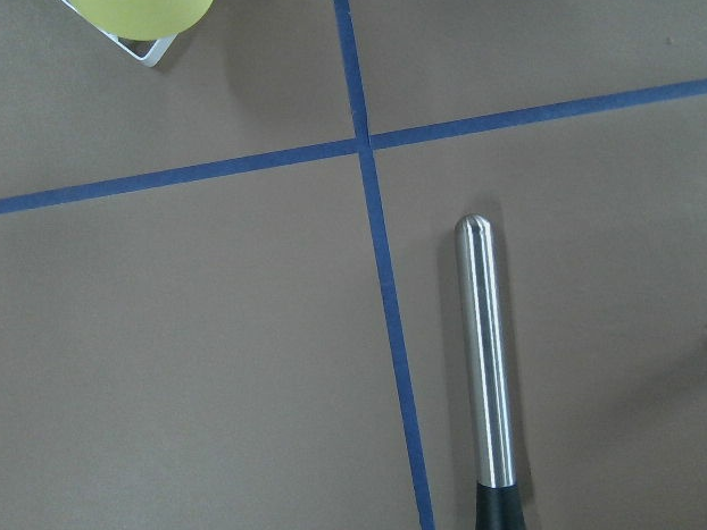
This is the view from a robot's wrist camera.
From the look of it, pixel <106, 361> is 36 cm from the camera.
The image puts pixel <509, 139> at a depth of 35 cm.
Along the camera's viewing axis, pixel <531, 19> is 34 cm out.
Pixel <106, 361> lies at a distance from pixel <179, 124> of about 17 cm.
The camera sees pixel <88, 251> at a depth of 35 cm.
Looking through the camera, pixel <602, 516> is about 36 cm away.
The depth of pixel <179, 124> is 35 cm.
